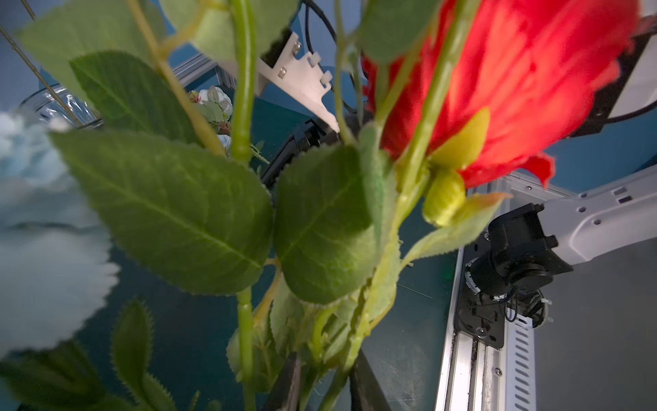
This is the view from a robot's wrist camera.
Query: Tell me how far into the scene pixel (538, 351) sits, measured from the camera.
Result: 34.8 centimeters
Query: How far back from the lens is pixel (233, 140)?
Result: 6.6 centimeters
Query: Find the distance between pixel (506, 150) and pixel (537, 268).
Result: 32.0 centimeters
Query: So which is further, pixel (516, 253) or pixel (487, 143)?
Result: pixel (516, 253)
Query: Based on this photo, what's the distance between pixel (538, 351) and pixel (516, 253)?
Result: 17.1 centimeters
Query: What is the distance between pixel (523, 258) and pixel (487, 143), measured point to point?
Result: 31.6 centimeters
